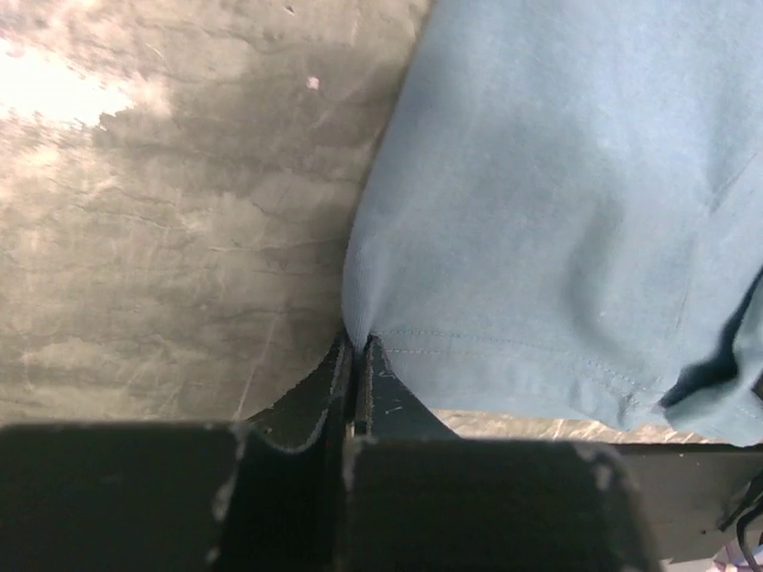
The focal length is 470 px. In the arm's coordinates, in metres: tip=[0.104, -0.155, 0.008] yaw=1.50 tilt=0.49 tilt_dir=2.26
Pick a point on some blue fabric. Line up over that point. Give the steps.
Blue fabric: pixel (554, 255)
Spot straight below the gripper: (359, 341)
Offset right in the image ≈ 0.068 m
Offset up in the image ≈ 0.021 m
Image right, in the arm's axes = (cos(yaw), sin(yaw)) = (cos(1.50), sin(1.50)) = (0.071, 0.997)
Image up, in the arm's axes = (-sin(yaw), cos(yaw)) = (-0.997, 0.071)
Move = offset right × image right + offset up × image up = 0.068 × (0.071, 0.997) + 0.021 × (-0.997, 0.071) = (-0.016, 0.069) m
New position = tip + move = (0.104, -0.155) + (-0.016, 0.069) = (0.088, -0.086) m
Length of the move = √((-0.016)² + 0.069²) = 0.071 m
Lined up before moving (within 0.02 m)? 0.071 ≥ 0.02, so no
